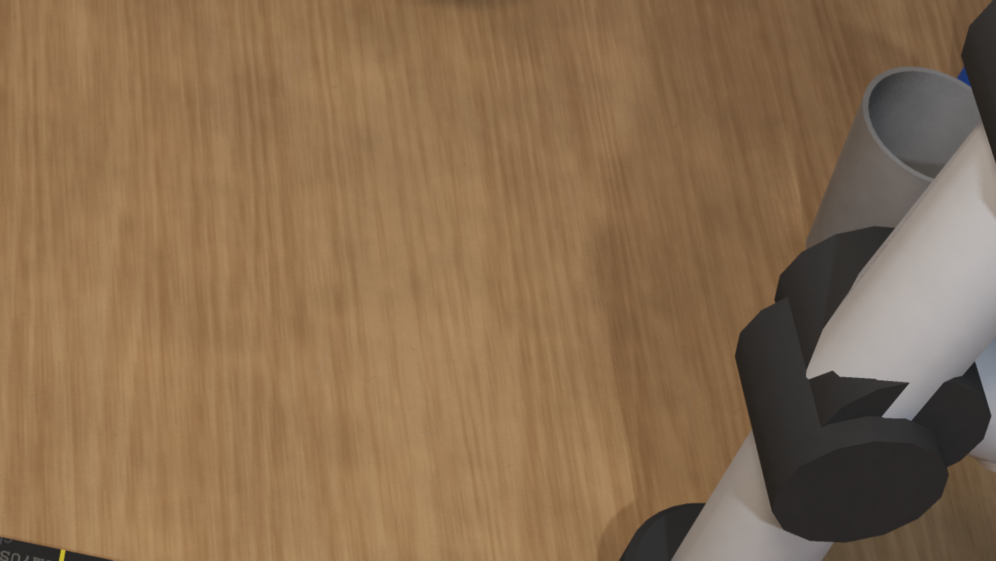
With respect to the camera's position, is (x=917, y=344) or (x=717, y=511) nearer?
(x=917, y=344)

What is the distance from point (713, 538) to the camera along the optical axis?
4.131 ft

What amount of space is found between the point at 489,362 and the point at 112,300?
181 mm

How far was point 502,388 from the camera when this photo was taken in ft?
4.548

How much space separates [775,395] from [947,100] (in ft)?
1.082

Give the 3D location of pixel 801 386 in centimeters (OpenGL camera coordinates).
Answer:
(12.2, -4.3, -118.3)

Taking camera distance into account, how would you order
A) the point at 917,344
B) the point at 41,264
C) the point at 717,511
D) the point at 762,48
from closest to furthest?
the point at 917,344 < the point at 717,511 < the point at 41,264 < the point at 762,48

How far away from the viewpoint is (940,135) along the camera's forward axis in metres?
1.481

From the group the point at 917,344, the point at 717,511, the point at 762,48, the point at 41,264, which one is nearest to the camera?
the point at 917,344

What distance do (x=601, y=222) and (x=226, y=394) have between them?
239 millimetres

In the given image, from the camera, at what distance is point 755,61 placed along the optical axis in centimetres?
158.5

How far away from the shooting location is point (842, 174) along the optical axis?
1.454 m

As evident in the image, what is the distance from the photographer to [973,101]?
1462 millimetres

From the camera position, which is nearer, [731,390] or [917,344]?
[917,344]

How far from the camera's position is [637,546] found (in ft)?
4.285

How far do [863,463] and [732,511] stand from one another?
0.293ft

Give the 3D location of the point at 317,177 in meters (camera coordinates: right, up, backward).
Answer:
(-0.089, 0.051, -1.436)

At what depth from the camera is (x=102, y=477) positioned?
1.285 m

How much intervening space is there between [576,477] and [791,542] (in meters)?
0.160

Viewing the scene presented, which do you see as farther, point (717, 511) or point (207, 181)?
point (207, 181)

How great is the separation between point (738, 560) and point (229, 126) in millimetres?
359

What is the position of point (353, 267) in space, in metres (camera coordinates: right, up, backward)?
(-0.069, 0.006, -1.406)

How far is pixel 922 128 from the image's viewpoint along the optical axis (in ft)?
4.865
